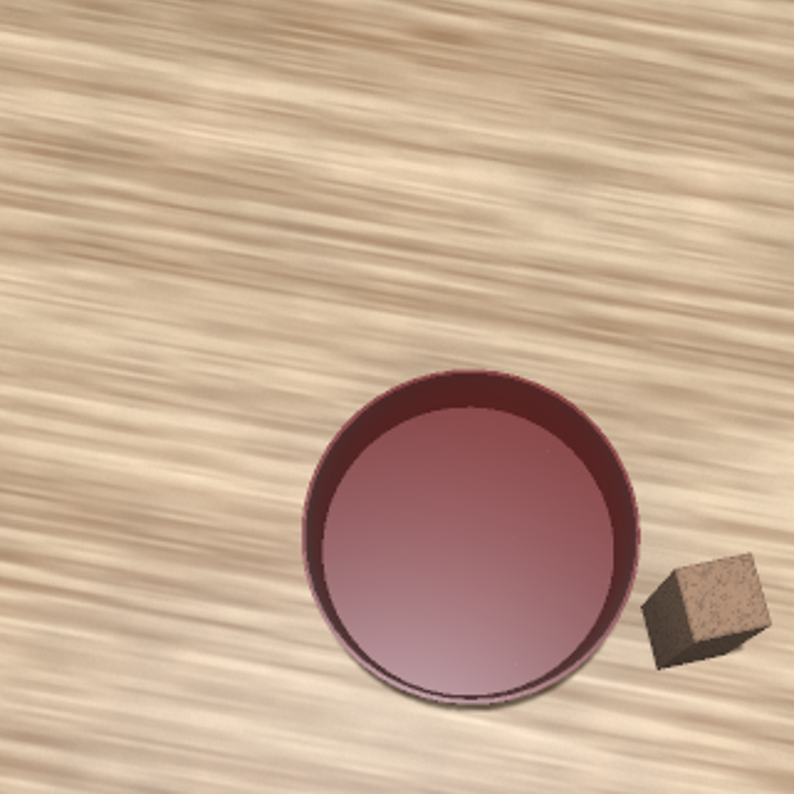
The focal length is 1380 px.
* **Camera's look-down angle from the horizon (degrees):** 72
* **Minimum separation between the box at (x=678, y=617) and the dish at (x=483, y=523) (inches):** 0.3
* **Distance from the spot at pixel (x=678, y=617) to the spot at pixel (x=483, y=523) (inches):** 3.6
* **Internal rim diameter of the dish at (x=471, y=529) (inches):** 4.5
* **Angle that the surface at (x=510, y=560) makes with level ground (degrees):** 0
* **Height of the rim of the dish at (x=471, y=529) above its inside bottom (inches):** 1.1
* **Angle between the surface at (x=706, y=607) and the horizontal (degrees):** 0
